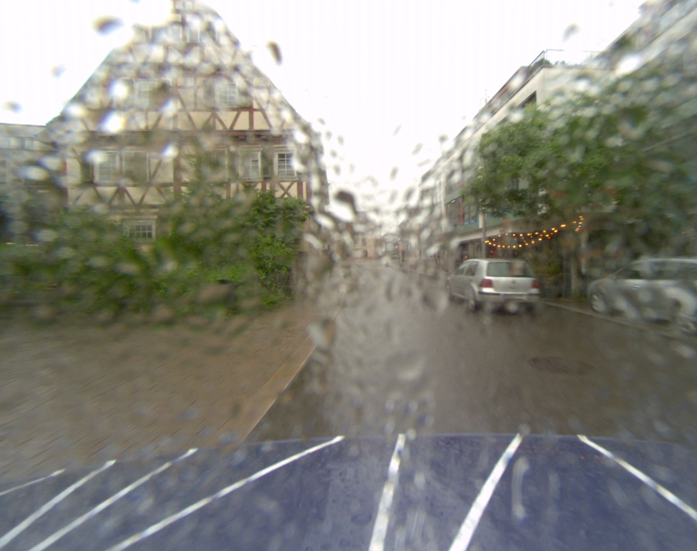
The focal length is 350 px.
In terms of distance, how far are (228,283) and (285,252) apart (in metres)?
2.64

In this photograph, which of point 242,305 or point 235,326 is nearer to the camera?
point 235,326

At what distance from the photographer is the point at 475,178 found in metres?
13.1

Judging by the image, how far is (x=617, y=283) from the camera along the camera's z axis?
7.40 metres

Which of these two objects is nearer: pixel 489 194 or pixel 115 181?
pixel 489 194

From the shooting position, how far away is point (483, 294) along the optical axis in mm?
7935

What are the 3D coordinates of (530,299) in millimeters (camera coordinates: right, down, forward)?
(4093, 545, 7302)

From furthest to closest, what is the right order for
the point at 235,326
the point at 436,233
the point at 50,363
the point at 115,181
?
1. the point at 436,233
2. the point at 115,181
3. the point at 235,326
4. the point at 50,363

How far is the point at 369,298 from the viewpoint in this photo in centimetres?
1323

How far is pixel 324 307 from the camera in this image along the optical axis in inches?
446

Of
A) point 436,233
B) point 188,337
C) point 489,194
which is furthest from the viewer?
point 436,233

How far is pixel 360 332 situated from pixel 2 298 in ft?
35.6

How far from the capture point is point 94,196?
1606 cm

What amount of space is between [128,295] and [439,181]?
27.8 meters

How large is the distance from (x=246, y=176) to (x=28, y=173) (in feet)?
126

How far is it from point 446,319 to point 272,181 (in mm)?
9959

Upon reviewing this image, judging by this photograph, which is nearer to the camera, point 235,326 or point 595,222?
point 235,326

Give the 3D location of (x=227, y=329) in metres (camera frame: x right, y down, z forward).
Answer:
(-2.70, 1.22, 8.68)

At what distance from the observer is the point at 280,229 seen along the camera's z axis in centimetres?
1415

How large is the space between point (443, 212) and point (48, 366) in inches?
1093

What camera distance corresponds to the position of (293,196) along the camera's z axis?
15.2m

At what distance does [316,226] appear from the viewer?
2093 centimetres

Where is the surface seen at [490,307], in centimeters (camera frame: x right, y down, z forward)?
(328, 74, 760)
